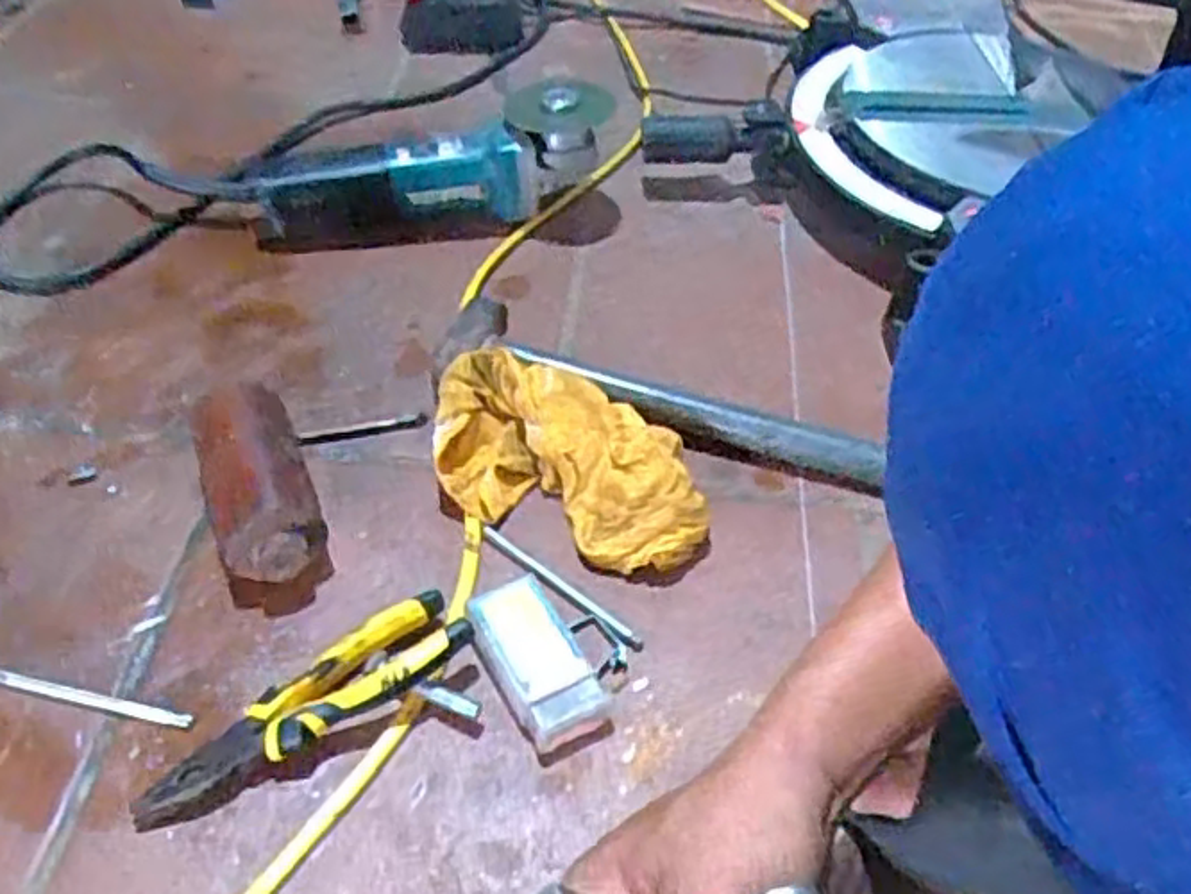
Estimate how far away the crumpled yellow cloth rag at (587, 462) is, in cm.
62.8
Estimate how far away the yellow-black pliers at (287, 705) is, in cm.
51.0
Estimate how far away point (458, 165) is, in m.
0.764
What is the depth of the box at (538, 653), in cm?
54.1
